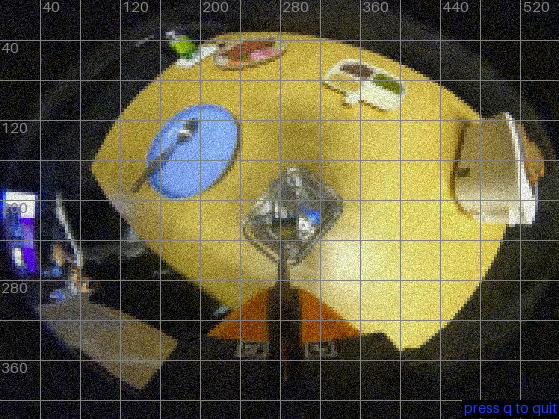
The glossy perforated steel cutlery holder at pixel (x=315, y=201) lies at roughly 10.7 inches from the camera.
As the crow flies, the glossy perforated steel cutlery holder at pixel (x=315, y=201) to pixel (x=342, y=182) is 2.3 inches.
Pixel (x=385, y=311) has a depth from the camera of 9.9 inches.
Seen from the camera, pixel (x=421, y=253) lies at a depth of 9.8 inches.
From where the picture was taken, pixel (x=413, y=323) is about 9.2 inches away.
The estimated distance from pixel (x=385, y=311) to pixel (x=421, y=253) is 5.2 inches.
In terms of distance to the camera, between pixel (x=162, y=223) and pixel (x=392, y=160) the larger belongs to pixel (x=162, y=223).
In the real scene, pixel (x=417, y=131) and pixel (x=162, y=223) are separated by 21.3 inches, point to point.
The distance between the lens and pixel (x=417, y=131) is 10.4 inches.
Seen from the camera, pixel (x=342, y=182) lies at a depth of 11.1 inches.
